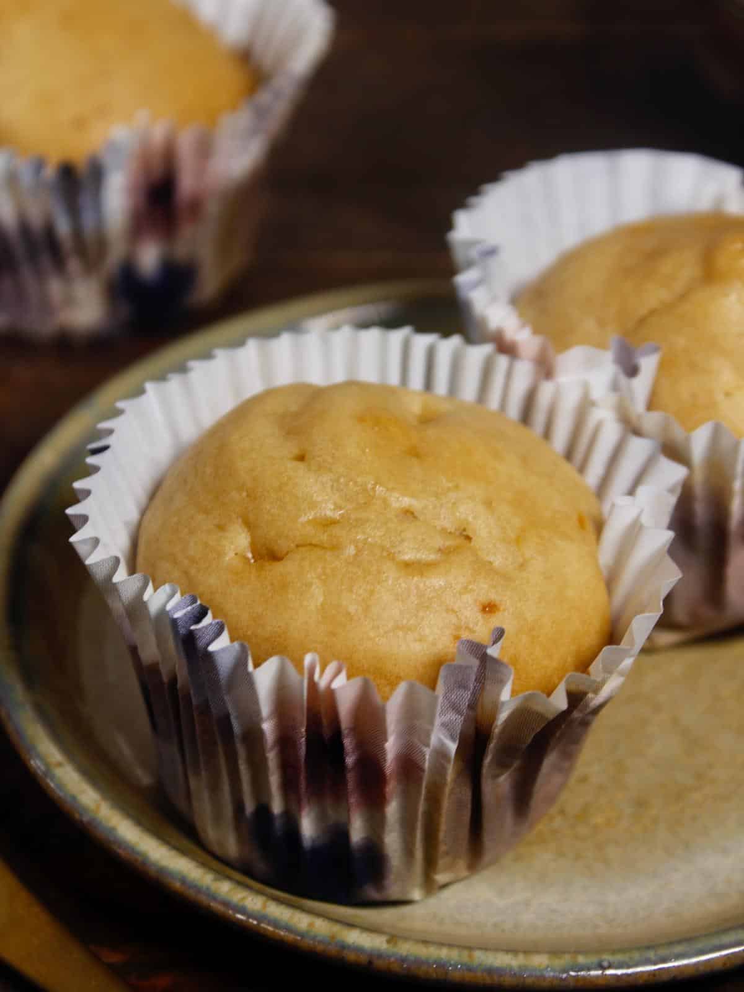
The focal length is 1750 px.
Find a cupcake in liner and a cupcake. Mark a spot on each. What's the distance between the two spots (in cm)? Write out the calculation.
Cupcake in liner: at (332, 730), depth: about 19.0 cm
Cupcake: at (372, 596), depth: about 19.6 cm
Difference across the image: about 1.5 cm
Depth difference = 19.6 - 19.0 = 0.6 cm
Straight-line distance = sqrt(difference across the image^2 + depth difference^2) = sqrt(1.5^2 + 0.6^2) = 1.6 cm
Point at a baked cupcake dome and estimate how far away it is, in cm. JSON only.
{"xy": [383, 534], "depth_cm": 20.0}
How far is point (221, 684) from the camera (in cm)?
18.9
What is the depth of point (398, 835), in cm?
19.8
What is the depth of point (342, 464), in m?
0.205
